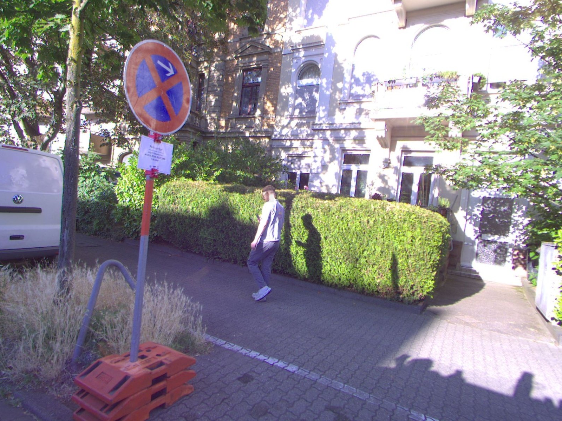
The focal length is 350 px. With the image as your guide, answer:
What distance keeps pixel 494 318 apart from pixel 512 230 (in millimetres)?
5719

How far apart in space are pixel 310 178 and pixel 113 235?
7249 millimetres

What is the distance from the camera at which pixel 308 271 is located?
21.8 ft

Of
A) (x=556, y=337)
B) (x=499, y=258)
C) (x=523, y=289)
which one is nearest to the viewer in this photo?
(x=556, y=337)

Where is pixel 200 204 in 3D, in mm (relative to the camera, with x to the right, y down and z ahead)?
(-1843, -125, 7846)

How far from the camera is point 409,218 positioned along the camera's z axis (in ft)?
19.0

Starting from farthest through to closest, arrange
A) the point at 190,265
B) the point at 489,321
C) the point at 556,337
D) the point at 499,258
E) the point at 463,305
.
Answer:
the point at 499,258 > the point at 190,265 > the point at 463,305 > the point at 489,321 > the point at 556,337

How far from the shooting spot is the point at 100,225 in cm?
1007

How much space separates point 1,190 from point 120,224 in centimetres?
576

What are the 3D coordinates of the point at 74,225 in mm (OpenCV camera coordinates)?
(-2272, 157, 3727)

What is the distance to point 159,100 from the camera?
2346mm

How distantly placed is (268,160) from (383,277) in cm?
914

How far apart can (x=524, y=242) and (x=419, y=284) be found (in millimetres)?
6366

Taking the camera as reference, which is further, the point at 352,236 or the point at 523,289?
the point at 523,289

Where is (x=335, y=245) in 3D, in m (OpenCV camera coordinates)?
(0.97, 0.60, 6.21)

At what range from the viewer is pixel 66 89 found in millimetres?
3643

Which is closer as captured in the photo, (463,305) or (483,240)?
(463,305)

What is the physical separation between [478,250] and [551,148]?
22.5ft

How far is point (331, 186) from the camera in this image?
13086 millimetres

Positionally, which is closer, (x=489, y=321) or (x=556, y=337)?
(x=556, y=337)

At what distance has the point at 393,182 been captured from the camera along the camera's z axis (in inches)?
471

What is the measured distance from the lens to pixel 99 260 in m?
7.09

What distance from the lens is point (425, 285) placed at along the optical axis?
5806 mm
